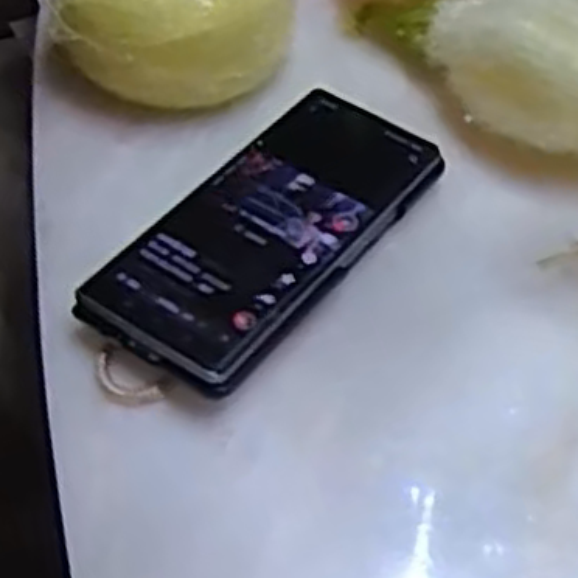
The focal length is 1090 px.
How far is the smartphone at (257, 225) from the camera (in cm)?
46.3
